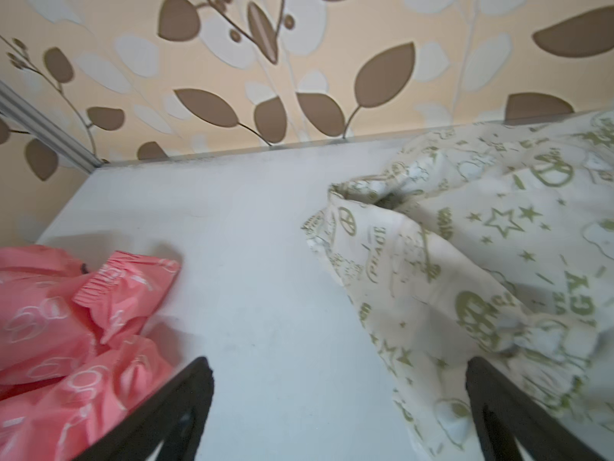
Input: Estimate how far from the lens the point at <437, 332> is. Answer in millimeters.
Output: about 167 millimeters
Input: Does the camera see the point at <139, 223> from a shorter distance than the point at <587, 289>? Yes or no?
Output: no
Input: Which has more distance from the camera: the point at <337, 372> or the point at <111, 310>?
Output: the point at <111, 310>
Input: The point at <573, 33> or the point at <217, 68>: which one is farther away from the camera?
Output: the point at <217, 68>
Input: how far away is the point at <573, 33> from the point at <111, 310>
Answer in millimeters.
Output: about 671 millimeters
Input: Kindly provide the distance between the point at <139, 223> and the point at <337, 372>. Answer in millimeters.
Output: about 445 millimeters
